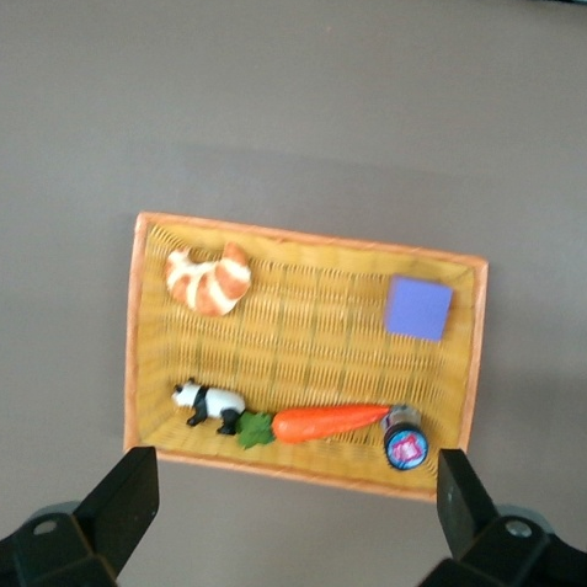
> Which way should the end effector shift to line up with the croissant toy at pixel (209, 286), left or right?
Left
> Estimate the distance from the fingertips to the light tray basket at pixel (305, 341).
431 mm
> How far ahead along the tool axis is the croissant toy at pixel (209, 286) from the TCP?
388 mm
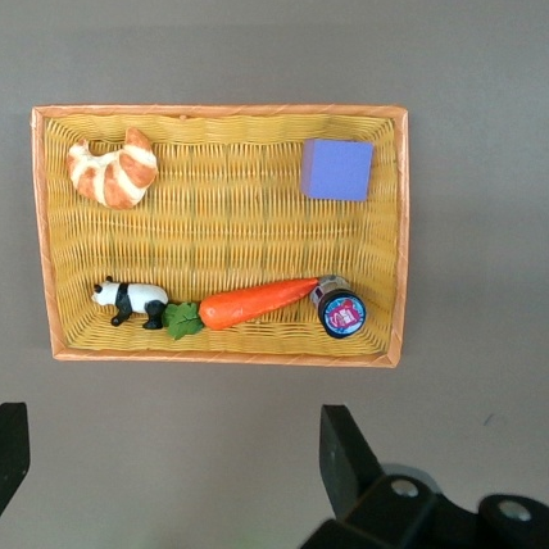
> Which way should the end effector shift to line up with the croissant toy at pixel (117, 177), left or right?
Left
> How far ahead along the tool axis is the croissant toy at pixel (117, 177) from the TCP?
391 mm
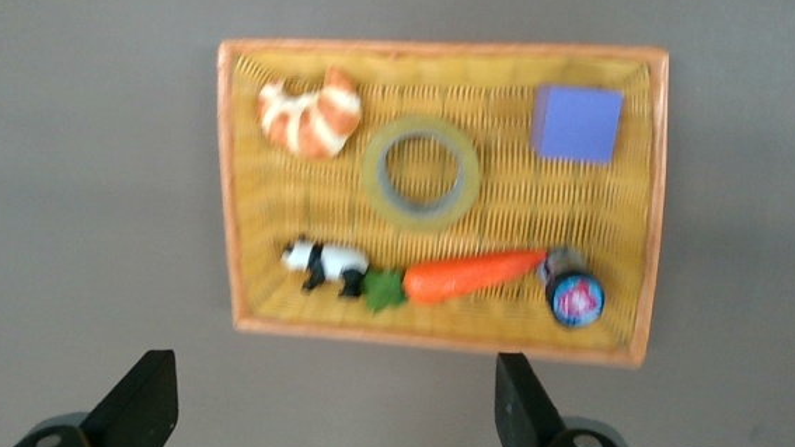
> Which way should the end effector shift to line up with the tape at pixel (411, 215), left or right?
Right
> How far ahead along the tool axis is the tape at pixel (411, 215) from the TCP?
372 mm
